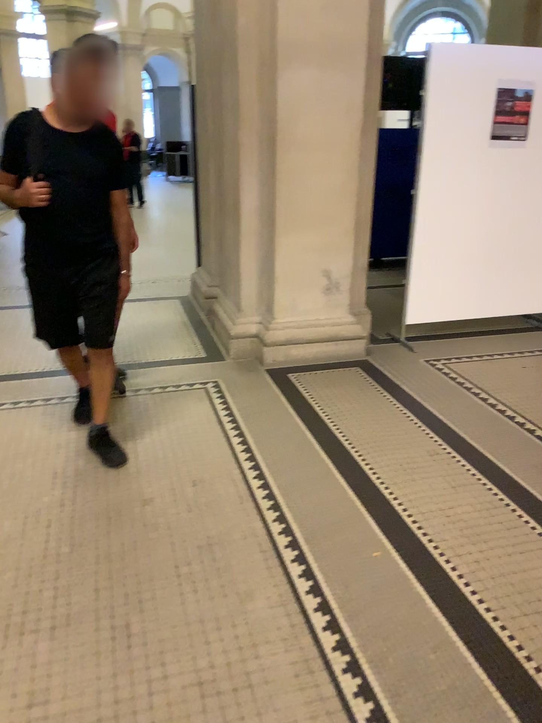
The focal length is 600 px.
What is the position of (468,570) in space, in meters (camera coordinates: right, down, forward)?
(0.68, 0.74, 2.05)

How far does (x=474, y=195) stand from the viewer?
413 cm

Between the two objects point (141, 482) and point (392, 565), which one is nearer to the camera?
point (392, 565)

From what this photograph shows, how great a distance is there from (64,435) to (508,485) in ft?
6.80

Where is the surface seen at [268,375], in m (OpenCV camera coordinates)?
(-0.01, 0.14, 3.69)

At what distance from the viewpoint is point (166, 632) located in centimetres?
179

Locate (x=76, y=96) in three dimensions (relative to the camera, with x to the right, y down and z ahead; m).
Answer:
(-0.76, -1.01, 2.36)

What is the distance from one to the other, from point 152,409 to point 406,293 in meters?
2.03

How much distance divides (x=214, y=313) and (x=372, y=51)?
6.27 feet

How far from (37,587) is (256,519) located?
81 cm

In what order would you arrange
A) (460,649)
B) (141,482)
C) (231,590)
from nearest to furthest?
(460,649) < (231,590) < (141,482)

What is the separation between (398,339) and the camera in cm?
436

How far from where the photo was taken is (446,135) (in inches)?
154

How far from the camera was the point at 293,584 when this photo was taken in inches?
78.6

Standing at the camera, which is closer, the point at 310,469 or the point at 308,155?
the point at 310,469

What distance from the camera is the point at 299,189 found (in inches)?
143

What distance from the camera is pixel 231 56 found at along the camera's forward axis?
149 inches

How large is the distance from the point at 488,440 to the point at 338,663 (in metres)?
1.59

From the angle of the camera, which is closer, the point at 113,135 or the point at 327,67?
the point at 113,135

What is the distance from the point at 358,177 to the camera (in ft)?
12.4

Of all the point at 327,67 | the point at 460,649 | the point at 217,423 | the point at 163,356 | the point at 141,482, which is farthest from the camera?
the point at 163,356

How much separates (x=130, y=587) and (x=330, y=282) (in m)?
2.50

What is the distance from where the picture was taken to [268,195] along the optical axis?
376cm
